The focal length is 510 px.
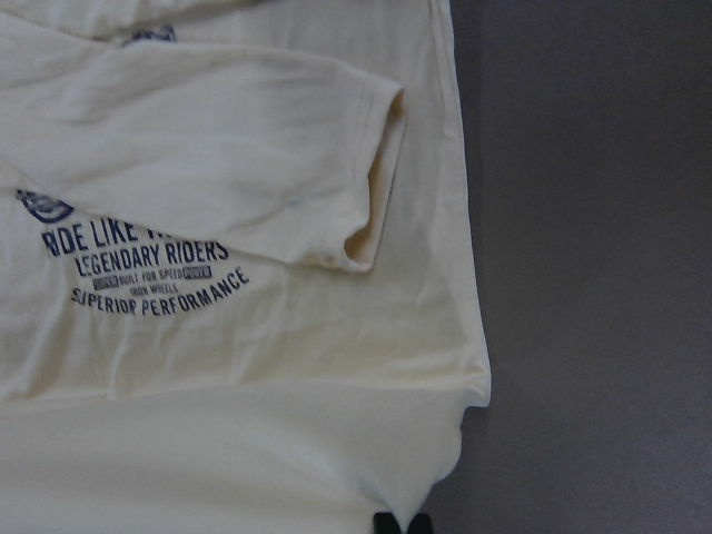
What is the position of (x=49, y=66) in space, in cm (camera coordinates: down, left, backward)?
(-11.3, 17.5, -29.1)

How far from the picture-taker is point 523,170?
0.235 m

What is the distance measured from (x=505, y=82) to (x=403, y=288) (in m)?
0.108

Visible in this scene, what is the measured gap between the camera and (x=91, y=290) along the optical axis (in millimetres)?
330

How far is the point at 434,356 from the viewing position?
270 millimetres

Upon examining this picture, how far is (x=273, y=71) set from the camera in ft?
0.840

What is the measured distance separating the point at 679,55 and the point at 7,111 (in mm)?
356

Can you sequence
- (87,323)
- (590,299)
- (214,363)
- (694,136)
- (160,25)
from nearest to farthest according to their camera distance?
(694,136) → (590,299) → (160,25) → (214,363) → (87,323)

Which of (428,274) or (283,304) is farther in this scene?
(283,304)

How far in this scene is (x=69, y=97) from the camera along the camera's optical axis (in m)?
0.294

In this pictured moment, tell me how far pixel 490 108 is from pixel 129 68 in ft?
0.632

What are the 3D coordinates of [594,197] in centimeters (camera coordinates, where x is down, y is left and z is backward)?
(-3.0, -10.5, -22.8)

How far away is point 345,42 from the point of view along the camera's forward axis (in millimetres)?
242

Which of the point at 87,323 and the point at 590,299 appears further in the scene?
the point at 87,323

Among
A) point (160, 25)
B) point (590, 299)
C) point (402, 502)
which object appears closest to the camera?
point (402, 502)

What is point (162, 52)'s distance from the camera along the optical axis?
0.890 feet

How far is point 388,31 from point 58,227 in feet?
0.780

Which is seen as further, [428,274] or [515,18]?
[428,274]

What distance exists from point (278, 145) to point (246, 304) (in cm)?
9.3

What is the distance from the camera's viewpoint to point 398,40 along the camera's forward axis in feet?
0.775

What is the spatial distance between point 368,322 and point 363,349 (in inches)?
0.70

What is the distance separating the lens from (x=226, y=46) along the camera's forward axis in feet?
0.853

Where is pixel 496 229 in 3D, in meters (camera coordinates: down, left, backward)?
(-0.017, -0.066, -0.244)
